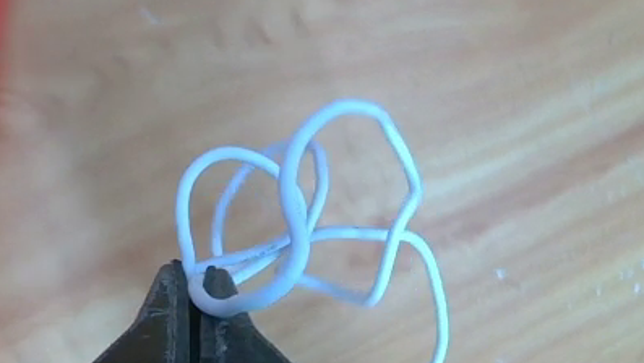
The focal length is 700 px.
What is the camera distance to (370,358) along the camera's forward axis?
31.0 centimetres

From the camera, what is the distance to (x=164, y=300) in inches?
4.58

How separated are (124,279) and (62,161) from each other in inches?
2.14

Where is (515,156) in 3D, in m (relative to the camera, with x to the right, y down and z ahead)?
(0.080, -0.010, 0.315)

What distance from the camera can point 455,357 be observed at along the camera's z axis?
320 mm

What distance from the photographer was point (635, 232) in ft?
1.096

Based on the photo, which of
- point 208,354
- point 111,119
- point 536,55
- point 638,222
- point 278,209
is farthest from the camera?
point 638,222

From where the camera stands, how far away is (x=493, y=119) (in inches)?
12.22

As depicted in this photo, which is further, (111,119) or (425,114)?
(425,114)

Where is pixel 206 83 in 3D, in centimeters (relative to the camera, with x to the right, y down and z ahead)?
(-4.6, -3.9, 27.7)

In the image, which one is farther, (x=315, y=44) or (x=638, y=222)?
(x=638, y=222)

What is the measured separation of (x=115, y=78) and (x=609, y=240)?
0.736 ft

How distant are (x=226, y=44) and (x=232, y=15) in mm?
12

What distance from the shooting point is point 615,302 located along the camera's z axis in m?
0.337

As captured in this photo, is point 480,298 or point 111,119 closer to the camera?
point 111,119

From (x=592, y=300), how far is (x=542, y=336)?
0.090 feet

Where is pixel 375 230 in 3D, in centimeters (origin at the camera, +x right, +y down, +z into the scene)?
(2.1, 2.1, 30.1)

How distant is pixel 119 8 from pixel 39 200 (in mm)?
82

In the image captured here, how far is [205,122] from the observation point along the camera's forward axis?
279 millimetres

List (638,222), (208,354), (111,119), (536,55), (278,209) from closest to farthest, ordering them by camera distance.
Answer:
(208,354) < (111,119) < (278,209) < (536,55) < (638,222)

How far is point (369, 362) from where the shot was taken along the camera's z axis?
1.018ft

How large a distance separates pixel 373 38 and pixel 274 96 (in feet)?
0.153

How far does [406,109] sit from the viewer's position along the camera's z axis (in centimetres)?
30.0
